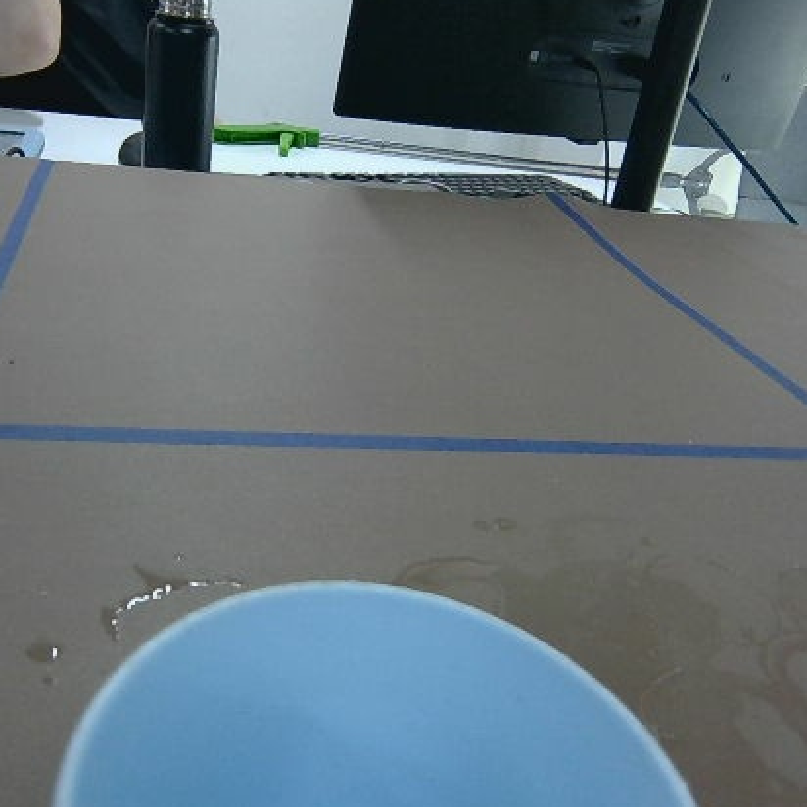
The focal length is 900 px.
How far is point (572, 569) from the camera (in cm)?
29.8
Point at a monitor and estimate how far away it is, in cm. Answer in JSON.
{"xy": [476, 34], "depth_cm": 78.9}
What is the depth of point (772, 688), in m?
0.258
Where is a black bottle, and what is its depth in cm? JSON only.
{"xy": [181, 73], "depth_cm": 86.8}
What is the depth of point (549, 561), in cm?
29.9
